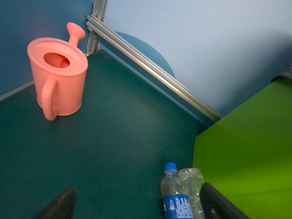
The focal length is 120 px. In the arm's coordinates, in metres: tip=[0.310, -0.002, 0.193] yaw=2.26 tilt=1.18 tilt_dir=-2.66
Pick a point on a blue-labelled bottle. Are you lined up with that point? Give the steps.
Blue-labelled bottle: pixel (175, 193)
Going straight down, the gripper lands at: (88, 208)
Error right in the picture ≈ 0.165 m
Error up in the picture ≈ 0.024 m
Picture right, in the arm's axes = (cos(yaw), sin(yaw)) = (cos(2.26), sin(2.26)) = (-0.636, 0.772)
Picture up, in the arm's axes = (-sin(yaw), cos(yaw)) = (-0.772, -0.636)
Move = error right × picture right + error up × picture up = 0.165 × (-0.636, 0.772) + 0.024 × (-0.772, -0.636) = (-0.123, 0.112) m
Target = tip + move = (0.310, -0.002) + (-0.123, 0.112) = (0.187, 0.110) m
Distance to move = √((-0.123)² + 0.112²) = 0.166 m
Lined up (within 0.02 m)? 0.166 ≥ 0.02, so no
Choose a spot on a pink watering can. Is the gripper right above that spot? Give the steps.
Pink watering can: pixel (58, 76)
Going straight down, the gripper lands at: (88, 208)
Error right in the picture ≈ -0.107 m
Error up in the picture ≈ 0.162 m
Picture right, in the arm's axes = (cos(yaw), sin(yaw)) = (cos(2.26), sin(2.26)) = (-0.636, 0.772)
Picture up, in the arm's axes = (-sin(yaw), cos(yaw)) = (-0.772, -0.636)
Move = error right × picture right + error up × picture up = -0.107 × (-0.636, 0.772) + 0.162 × (-0.772, -0.636) = (-0.057, -0.186) m
Target = tip + move = (0.310, -0.002) + (-0.057, -0.186) = (0.253, -0.188) m
Distance to move = √((-0.057)² + (-0.186)²) = 0.195 m
Lined up (within 0.02 m)? 0.195 ≥ 0.02, so no
